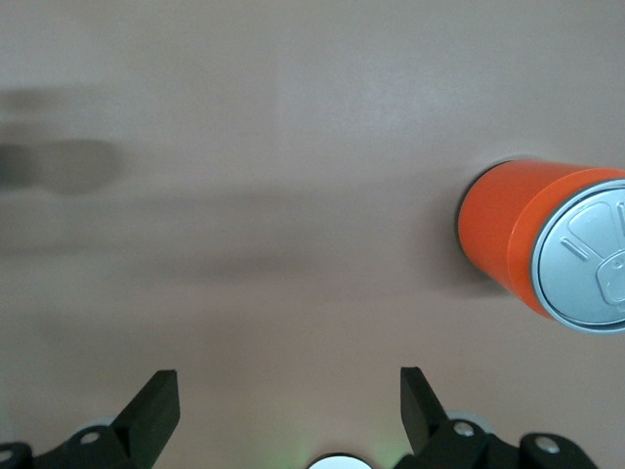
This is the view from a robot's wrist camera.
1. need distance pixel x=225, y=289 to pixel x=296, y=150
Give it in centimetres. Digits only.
25.1
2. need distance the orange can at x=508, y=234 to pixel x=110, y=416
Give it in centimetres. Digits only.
72.4
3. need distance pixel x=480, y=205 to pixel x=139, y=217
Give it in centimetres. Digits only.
50.6
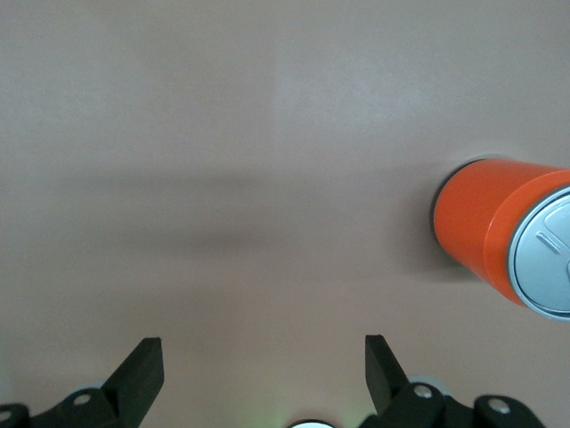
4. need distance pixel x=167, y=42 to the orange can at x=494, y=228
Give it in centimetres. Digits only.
52.8
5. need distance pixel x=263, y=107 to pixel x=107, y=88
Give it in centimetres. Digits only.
25.0
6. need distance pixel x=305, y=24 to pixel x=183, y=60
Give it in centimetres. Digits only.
19.4
